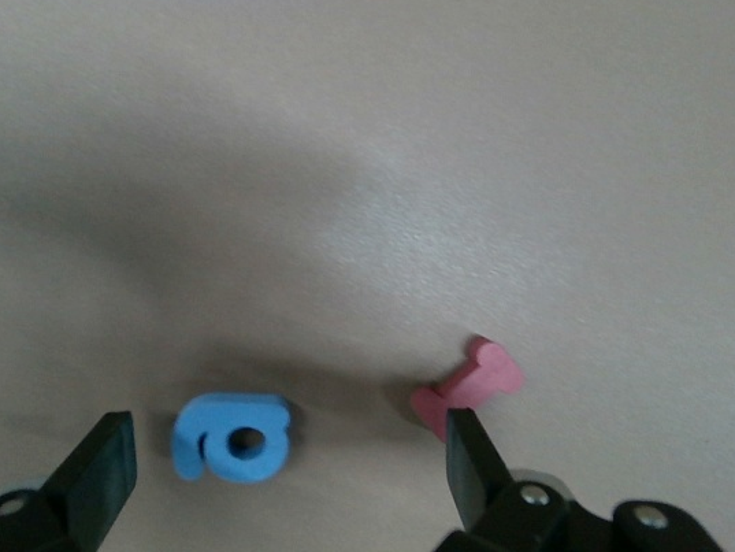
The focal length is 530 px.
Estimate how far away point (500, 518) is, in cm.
9.7
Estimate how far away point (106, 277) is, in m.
0.151
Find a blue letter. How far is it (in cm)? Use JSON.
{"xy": [236, 438], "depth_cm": 15.8}
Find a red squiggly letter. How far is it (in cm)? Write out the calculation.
Location: (471, 386)
Opposite edges: (427, 427), (506, 352)
Apparent size = sqrt((506 - 427)**2 + (427 - 352)**2) = 109 px
True size ~ 3.2 cm
Depth = focal length * true size / apparent size = 530 * 3.2 / 109 = 15.6 cm
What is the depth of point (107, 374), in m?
0.152
